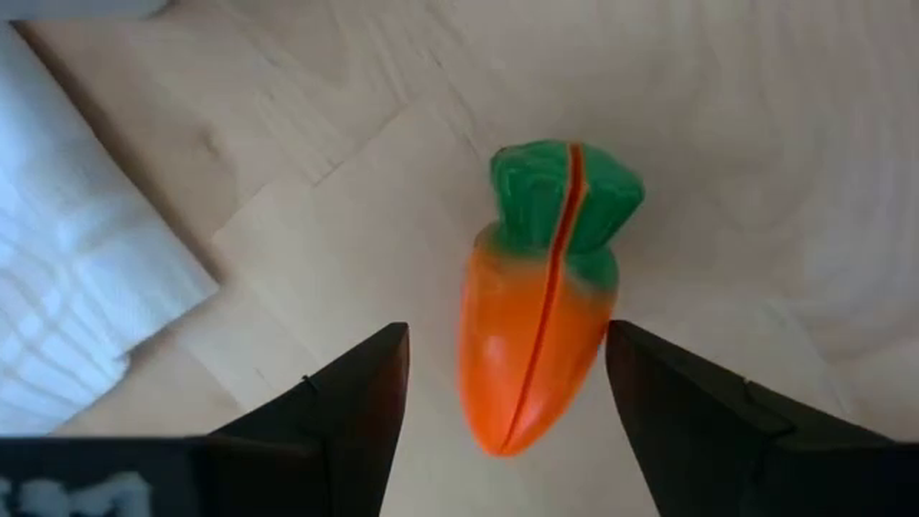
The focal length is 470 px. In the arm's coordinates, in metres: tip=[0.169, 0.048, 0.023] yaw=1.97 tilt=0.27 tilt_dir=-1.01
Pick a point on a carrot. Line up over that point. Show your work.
Carrot: pixel (546, 293)
Going straight down, the gripper lands at: (506, 338)
Gap right in the picture ≈ 0.009 m
Gap up in the picture ≈ 0.014 m
Picture right, in the arm's axes = (cos(yaw), sin(yaw)) = (cos(1.97), sin(1.97)) = (-0.389, 0.921)
Picture up, in the arm's axes = (-sin(yaw), cos(yaw)) = (-0.921, -0.389)
Move = gap right * picture right + gap up * picture up = 0.009 * (-0.389, 0.921) + 0.014 * (-0.921, -0.389) = (-0.016, 0.003) m
New position = tip + move = (0.169, 0.048) + (-0.016, 0.003) = (0.153, 0.051) m
Distance to move = sqrt((-0.016)^2 + 0.003^2) = 0.016 m
Lined up before the move (within 0.02 m)? 0.016 < 0.02, so yes
